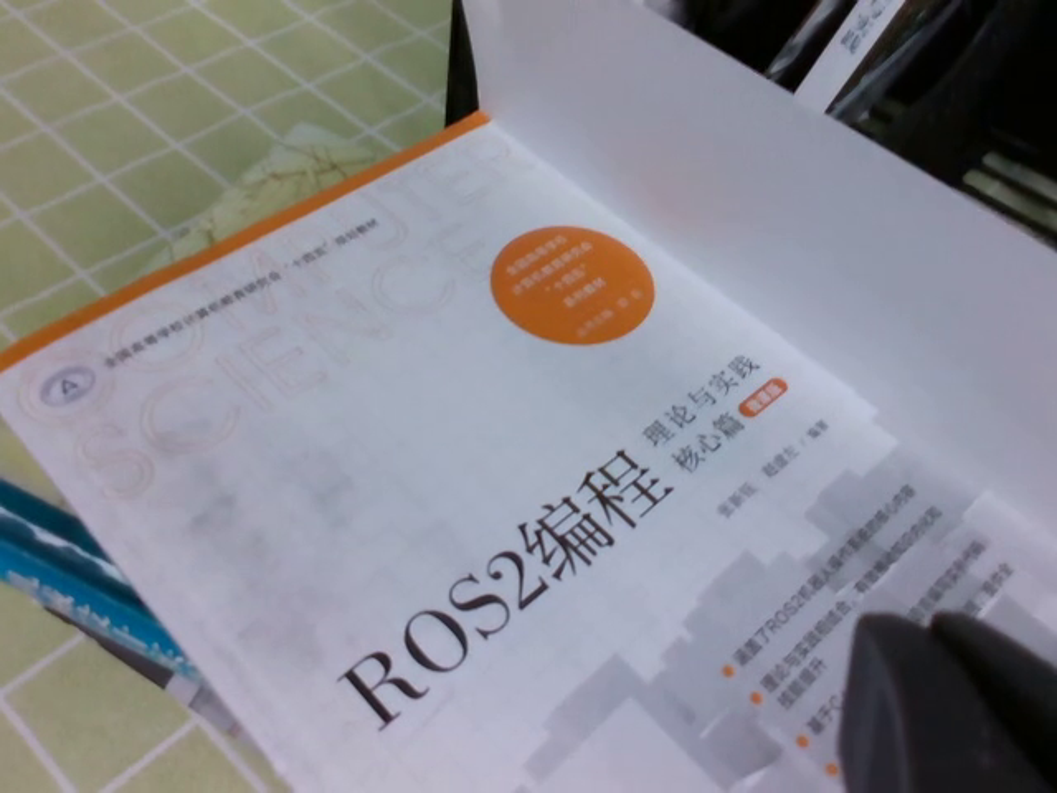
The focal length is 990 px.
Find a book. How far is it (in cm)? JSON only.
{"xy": [516, 470], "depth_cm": 26.0}
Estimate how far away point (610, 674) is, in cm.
23.0
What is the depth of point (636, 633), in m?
0.236
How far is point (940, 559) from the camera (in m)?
0.254
